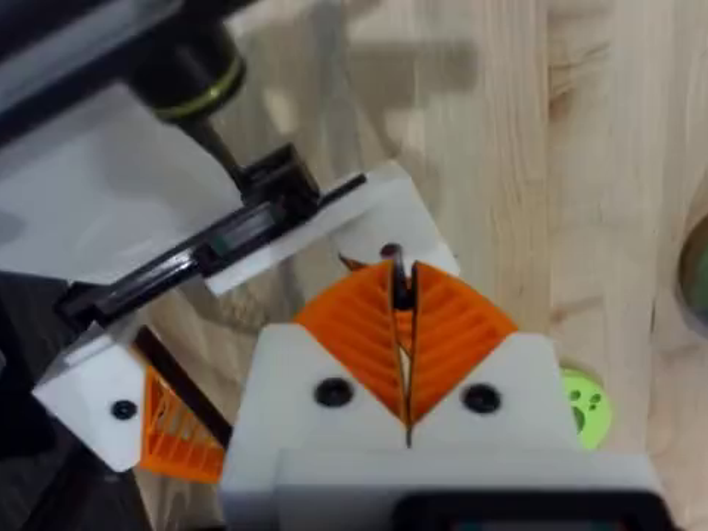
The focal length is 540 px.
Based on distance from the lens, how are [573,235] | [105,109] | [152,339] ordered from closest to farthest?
[105,109] → [152,339] → [573,235]

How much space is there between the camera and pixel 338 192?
20.5 centimetres

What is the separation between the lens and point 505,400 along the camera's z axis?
13.8 cm

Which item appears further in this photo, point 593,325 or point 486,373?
point 593,325

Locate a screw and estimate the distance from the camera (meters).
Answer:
(401, 283), 0.185 meters

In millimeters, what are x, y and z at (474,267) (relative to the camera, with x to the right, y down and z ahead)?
(94, 2, 414)

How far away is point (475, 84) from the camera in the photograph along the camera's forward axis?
1.204 feet

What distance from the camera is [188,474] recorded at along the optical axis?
0.832ft

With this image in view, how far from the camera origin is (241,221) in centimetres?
19.4

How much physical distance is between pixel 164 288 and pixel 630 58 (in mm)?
346

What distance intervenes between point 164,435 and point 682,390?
1.439 ft

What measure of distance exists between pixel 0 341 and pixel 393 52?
1286 mm

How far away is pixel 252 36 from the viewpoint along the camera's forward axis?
0.35 meters

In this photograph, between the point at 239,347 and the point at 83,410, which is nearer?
the point at 83,410

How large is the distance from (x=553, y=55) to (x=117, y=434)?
0.35 metres

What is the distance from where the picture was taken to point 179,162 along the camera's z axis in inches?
5.86

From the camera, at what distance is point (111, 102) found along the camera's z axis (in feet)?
0.36

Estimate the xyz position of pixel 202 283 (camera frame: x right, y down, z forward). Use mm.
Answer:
(-111, 14, 409)
